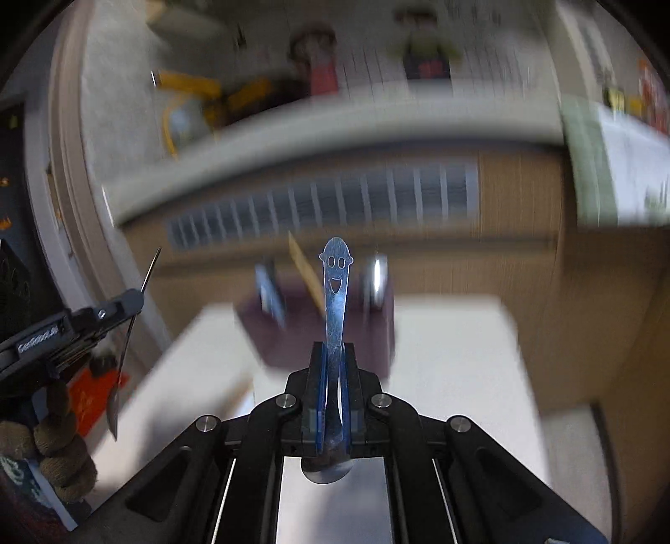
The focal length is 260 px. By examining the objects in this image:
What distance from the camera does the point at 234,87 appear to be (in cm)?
41.7

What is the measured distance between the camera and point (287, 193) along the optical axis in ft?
1.23

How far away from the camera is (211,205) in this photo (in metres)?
0.42

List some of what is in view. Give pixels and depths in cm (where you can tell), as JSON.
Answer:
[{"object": "metal spoon", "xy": [335, 293]}, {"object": "maroon utensil holder", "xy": [292, 331], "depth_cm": 27.0}, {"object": "grey slatted vent", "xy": [327, 204], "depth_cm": 37.0}, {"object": "white table", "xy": [452, 355], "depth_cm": 30.6}]

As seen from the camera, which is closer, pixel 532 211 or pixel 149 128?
pixel 532 211

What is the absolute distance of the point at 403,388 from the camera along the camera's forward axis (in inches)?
11.11

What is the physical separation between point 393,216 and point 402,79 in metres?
0.68

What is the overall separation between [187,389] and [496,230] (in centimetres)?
53.0

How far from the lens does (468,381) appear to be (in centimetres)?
26.4

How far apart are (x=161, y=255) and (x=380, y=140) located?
531mm

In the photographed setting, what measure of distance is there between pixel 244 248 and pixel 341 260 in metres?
0.38

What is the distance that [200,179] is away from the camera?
0.37 meters

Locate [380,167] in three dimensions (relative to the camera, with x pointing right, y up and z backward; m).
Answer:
(0.065, 0.159, -0.325)

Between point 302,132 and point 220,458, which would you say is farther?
point 302,132

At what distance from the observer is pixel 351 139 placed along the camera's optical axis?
1.027ft

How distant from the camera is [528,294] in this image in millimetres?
349

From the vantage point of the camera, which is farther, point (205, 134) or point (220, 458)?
point (205, 134)

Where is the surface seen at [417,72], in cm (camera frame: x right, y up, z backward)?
(28.3, 71.2, -61.5)
